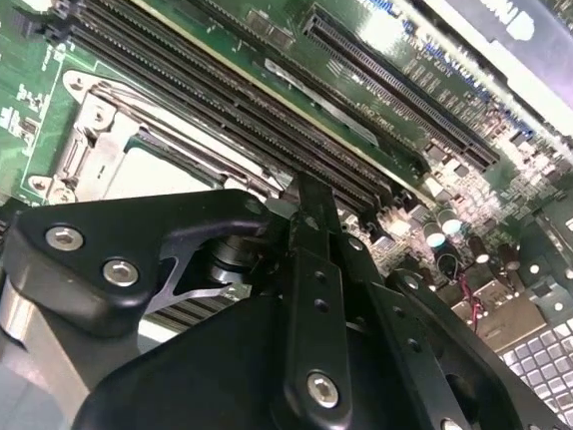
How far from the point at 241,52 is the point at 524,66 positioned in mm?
79

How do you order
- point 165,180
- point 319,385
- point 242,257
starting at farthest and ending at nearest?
point 165,180
point 242,257
point 319,385

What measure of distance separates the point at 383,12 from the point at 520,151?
81 millimetres

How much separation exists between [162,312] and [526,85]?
206 mm

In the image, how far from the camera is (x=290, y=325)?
0.07m

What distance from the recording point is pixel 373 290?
0.318 ft

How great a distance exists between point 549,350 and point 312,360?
15.0 centimetres

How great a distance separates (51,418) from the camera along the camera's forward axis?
17.8 centimetres

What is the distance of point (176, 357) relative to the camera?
0.211ft

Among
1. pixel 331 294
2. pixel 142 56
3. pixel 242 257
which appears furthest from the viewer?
pixel 142 56

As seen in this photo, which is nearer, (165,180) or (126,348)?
(126,348)

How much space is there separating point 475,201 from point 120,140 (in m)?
0.15

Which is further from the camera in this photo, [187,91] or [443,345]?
[187,91]

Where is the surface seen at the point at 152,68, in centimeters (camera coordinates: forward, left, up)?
(14.3, 4.9, 5.4)

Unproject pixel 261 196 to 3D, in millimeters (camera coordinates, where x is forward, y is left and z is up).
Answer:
(173, 11, 8)

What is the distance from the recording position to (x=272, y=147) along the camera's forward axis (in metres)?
0.16

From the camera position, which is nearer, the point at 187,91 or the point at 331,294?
the point at 331,294

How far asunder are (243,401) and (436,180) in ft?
0.38

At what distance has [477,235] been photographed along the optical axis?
0.621 ft

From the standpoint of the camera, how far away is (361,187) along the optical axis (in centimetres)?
16.9

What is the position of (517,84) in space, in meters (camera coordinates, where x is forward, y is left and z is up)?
(0.074, -0.043, 0.025)

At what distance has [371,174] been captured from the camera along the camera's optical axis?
0.552ft

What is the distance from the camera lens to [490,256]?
191 mm
